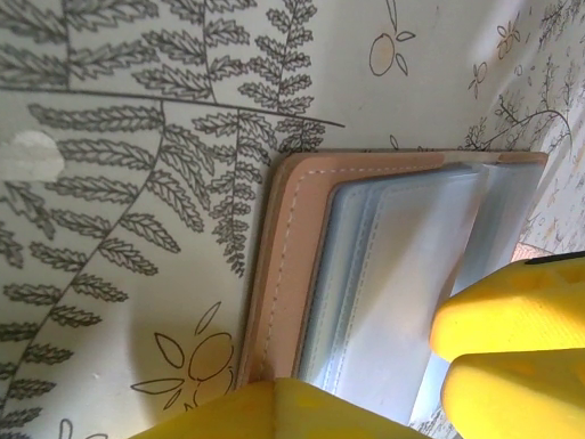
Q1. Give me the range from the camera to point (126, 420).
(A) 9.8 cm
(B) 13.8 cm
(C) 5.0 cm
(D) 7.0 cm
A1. (D)

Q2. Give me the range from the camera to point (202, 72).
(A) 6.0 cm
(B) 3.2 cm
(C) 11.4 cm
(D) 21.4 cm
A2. (A)

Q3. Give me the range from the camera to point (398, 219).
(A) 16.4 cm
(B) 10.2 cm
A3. (B)

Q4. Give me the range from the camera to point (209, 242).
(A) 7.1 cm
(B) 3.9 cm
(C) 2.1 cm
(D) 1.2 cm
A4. (A)

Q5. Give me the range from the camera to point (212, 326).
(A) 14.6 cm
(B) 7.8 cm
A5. (B)

